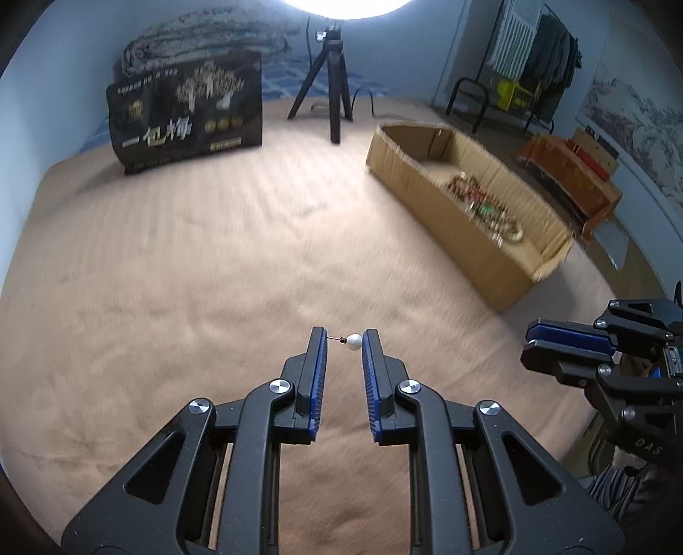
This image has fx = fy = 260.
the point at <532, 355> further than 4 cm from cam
Yes.

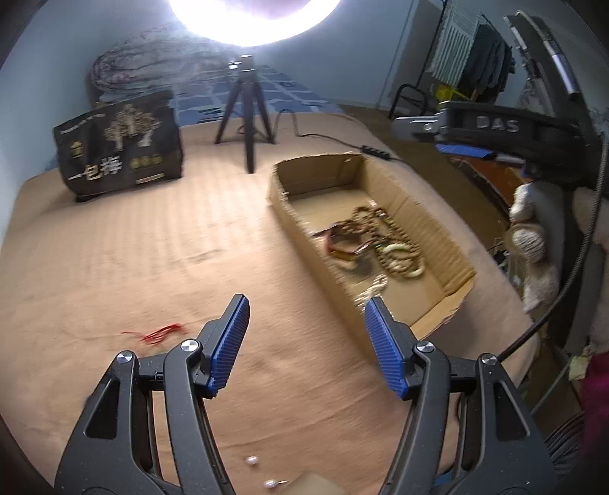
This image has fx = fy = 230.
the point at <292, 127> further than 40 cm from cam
Yes.

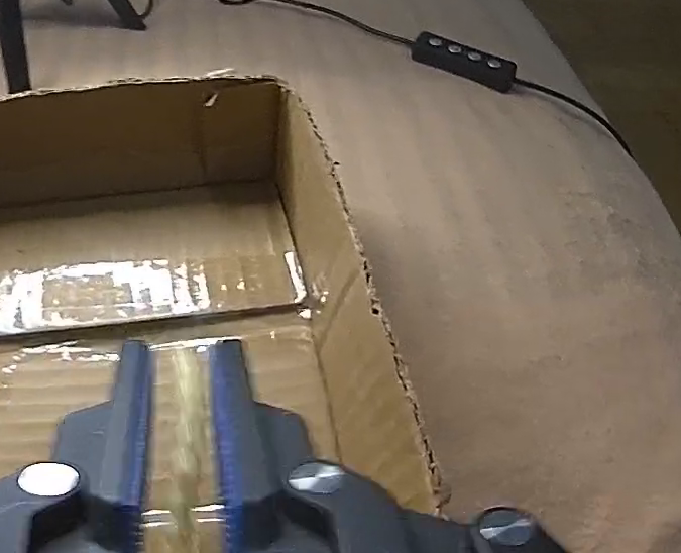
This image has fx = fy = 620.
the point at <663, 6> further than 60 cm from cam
Yes.

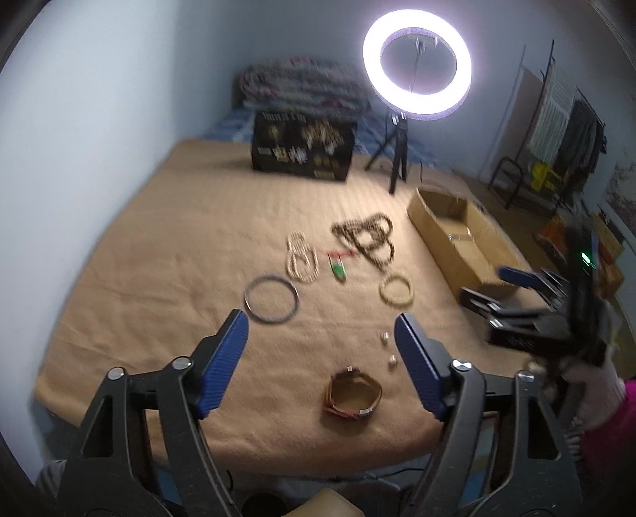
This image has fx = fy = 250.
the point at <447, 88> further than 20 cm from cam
Yes.

